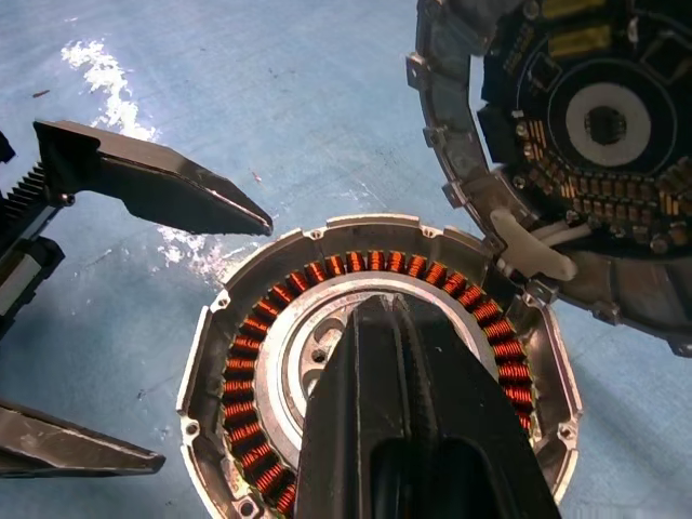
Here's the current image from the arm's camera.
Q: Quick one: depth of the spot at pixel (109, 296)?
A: Approx. 17 cm.
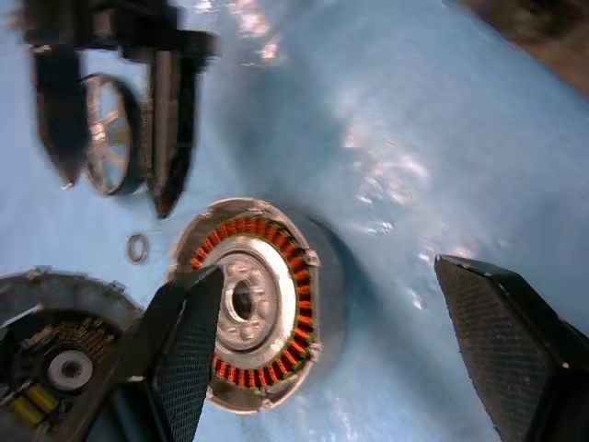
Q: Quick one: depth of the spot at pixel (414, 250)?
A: Approx. 14 cm.
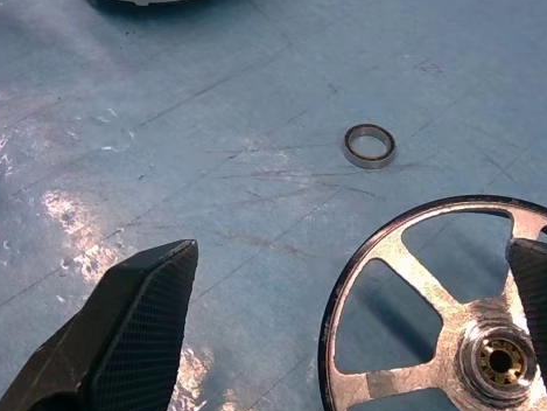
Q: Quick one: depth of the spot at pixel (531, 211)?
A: Approx. 11 cm.
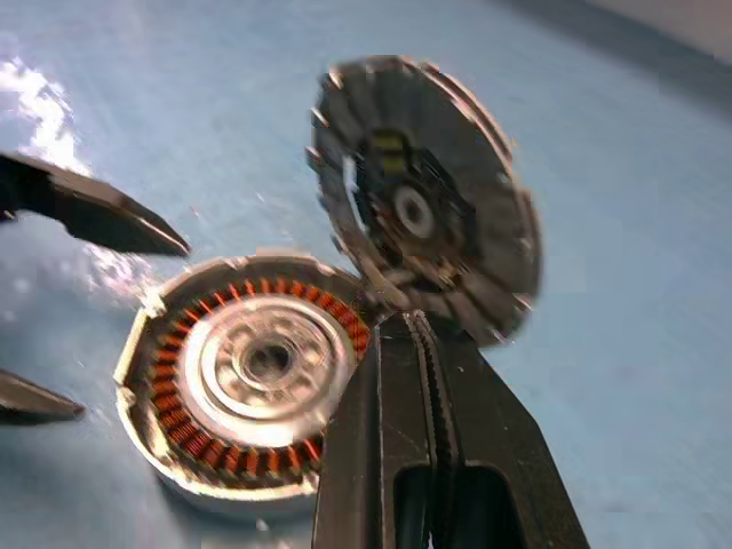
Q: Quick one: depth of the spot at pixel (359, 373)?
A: Approx. 8 cm.
